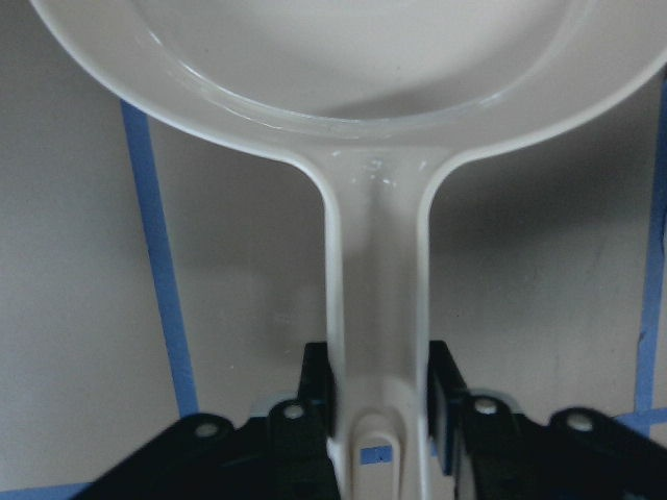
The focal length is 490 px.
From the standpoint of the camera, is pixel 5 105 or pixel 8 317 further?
pixel 8 317

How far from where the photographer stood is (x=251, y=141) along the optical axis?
0.145 m

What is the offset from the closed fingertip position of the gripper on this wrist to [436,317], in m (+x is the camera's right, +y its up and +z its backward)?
(0.035, 0.004, -0.084)

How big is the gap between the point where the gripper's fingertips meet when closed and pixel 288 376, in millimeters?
97

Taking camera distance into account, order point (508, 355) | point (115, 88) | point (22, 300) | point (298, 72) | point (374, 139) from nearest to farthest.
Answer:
point (115, 88) → point (374, 139) → point (298, 72) → point (22, 300) → point (508, 355)

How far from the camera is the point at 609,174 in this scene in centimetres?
23.2

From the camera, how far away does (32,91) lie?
7.99 inches

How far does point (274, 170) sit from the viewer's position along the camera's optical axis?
21.9cm

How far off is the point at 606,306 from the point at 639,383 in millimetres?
52

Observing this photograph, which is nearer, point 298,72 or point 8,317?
point 298,72

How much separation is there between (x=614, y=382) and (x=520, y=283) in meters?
0.082

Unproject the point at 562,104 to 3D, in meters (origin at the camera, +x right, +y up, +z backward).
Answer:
(0.071, 0.047, -0.158)

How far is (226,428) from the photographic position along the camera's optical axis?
0.351ft

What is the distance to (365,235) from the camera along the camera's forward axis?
149 millimetres

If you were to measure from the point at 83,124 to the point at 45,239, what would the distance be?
0.055 m

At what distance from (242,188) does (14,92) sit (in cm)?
10.1

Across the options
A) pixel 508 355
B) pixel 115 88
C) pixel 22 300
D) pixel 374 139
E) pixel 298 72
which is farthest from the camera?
pixel 508 355

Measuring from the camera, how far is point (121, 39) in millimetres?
161

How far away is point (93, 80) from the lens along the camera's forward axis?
0.204m

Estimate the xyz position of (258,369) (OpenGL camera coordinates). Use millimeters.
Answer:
(-41, -60, -242)

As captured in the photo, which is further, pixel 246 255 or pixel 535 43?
pixel 246 255

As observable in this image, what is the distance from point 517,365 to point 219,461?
0.194 metres

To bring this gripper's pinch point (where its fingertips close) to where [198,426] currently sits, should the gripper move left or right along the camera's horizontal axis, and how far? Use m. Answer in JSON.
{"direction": "left", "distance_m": 0.042}

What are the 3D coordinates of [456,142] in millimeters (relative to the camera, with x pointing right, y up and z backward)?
(36, 34, -154)

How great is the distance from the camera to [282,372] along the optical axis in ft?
0.799

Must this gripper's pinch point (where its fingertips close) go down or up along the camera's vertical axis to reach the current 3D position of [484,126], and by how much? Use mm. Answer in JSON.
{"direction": "up", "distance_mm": 80}

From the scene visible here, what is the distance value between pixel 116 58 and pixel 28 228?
10.8 cm
